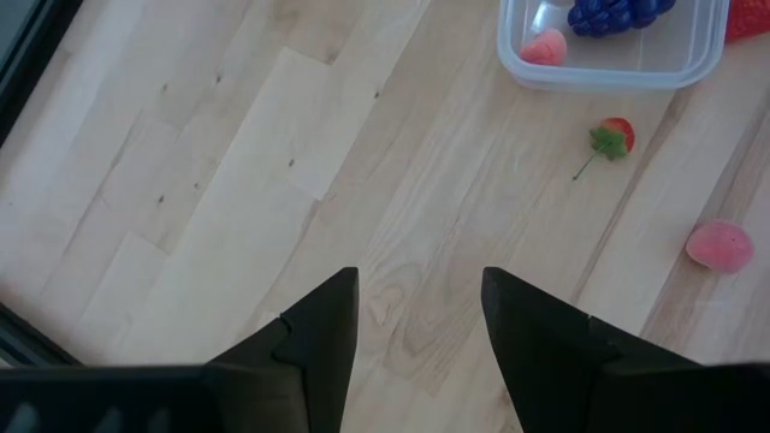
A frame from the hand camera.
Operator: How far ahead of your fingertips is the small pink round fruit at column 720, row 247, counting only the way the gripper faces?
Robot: About 4.5 inches.
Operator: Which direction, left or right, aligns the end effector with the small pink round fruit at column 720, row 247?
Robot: Right.
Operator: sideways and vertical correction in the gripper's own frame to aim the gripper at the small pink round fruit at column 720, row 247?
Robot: Right 7.4 inches, down 1.5 inches.
